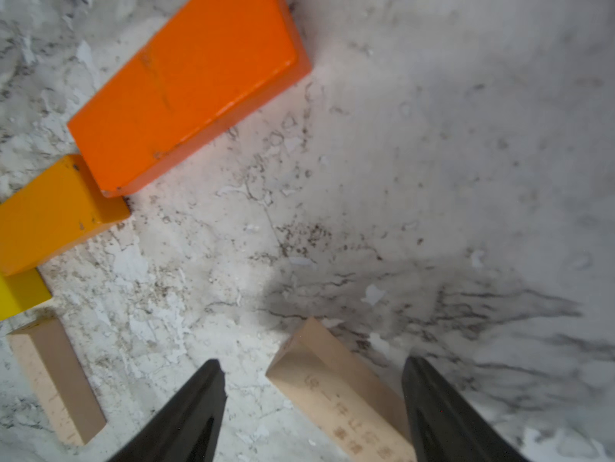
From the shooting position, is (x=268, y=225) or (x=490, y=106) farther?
(x=268, y=225)

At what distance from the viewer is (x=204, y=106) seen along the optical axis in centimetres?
7.8

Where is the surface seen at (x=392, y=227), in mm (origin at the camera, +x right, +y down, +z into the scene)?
(28, -1, 86)

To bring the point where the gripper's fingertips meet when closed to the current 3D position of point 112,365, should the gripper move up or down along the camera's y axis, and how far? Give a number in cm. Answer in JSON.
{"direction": "down", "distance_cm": 2.5}

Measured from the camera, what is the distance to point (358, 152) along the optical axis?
0.083m

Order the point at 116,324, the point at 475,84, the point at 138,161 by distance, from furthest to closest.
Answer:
the point at 116,324
the point at 138,161
the point at 475,84

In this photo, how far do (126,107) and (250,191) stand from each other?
0.155 ft

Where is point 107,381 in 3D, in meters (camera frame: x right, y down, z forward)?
(-0.125, 0.087, 0.162)

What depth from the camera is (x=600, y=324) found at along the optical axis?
0.076m

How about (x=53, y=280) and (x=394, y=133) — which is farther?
(x=53, y=280)

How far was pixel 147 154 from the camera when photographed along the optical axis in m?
0.089

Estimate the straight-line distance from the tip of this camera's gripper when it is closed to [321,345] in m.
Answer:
0.012

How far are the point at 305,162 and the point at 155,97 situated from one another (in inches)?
2.01

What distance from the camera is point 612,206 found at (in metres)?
0.068

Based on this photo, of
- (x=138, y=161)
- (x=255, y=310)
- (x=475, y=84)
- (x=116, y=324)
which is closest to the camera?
(x=475, y=84)

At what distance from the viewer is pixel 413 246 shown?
8.6 cm

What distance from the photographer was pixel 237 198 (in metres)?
0.100

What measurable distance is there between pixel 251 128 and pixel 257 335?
0.267 ft

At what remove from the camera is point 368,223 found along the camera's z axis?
0.088 m

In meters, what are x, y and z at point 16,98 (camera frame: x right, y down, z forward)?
(-0.135, -0.057, 0.120)

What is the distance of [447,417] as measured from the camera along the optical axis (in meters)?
0.066

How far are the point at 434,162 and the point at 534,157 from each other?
0.025 meters

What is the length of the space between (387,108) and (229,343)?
112mm

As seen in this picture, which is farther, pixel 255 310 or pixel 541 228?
pixel 255 310

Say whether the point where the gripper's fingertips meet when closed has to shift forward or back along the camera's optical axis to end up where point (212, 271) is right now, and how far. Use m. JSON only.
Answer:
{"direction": "forward", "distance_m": 0.018}

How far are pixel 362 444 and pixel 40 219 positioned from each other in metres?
0.161

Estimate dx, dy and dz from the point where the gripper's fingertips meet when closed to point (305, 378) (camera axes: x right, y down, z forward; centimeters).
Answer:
(-0.1, -0.1, -0.3)
